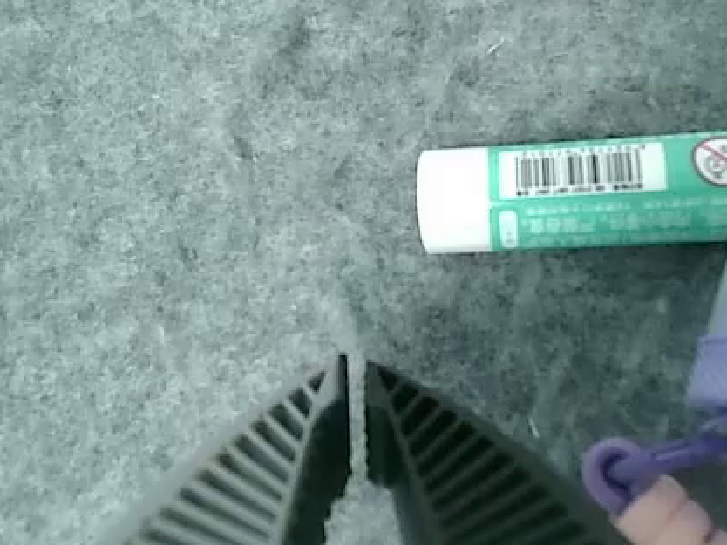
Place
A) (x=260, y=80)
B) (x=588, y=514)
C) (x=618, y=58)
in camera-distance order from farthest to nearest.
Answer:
1. (x=260, y=80)
2. (x=618, y=58)
3. (x=588, y=514)

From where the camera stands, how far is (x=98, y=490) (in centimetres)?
16.7

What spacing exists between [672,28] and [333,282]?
8.5cm

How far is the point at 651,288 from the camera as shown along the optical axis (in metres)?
0.144

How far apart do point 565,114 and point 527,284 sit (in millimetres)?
36

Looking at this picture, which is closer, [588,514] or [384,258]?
[588,514]

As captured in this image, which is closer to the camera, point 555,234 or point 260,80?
point 555,234

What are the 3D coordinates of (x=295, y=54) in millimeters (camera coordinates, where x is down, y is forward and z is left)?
(-48, 175, 15)

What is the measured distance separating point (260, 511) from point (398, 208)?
0.078 meters

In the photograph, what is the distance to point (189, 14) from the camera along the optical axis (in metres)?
0.184

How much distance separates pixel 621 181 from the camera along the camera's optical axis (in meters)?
0.134

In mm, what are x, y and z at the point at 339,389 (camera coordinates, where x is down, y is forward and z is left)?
(19, 127, 4)

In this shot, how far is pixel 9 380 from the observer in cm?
17.8

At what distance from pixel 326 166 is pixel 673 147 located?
0.231 ft

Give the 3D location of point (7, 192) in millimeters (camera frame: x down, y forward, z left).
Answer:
(-19, 188, 82)

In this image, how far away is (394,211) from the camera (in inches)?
6.34

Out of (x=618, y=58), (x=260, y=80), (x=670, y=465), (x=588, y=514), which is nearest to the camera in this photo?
(x=588, y=514)

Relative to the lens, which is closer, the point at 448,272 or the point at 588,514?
the point at 588,514

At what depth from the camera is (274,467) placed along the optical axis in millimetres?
108

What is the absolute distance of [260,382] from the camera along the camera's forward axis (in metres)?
0.162

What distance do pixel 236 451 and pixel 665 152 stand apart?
0.086m

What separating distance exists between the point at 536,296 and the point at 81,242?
0.332ft

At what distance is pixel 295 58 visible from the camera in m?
0.174
